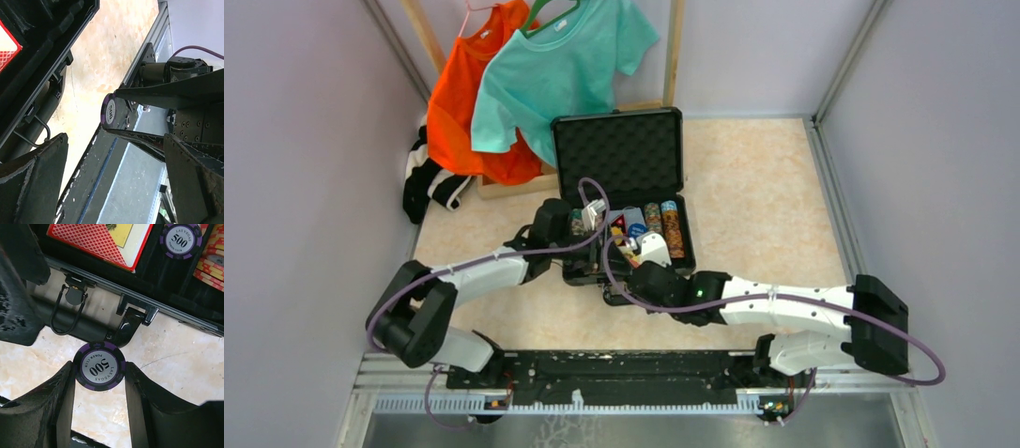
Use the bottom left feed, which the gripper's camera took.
whats the distance gripper tips -> the red card box located at column 101, row 236
~12.4 cm
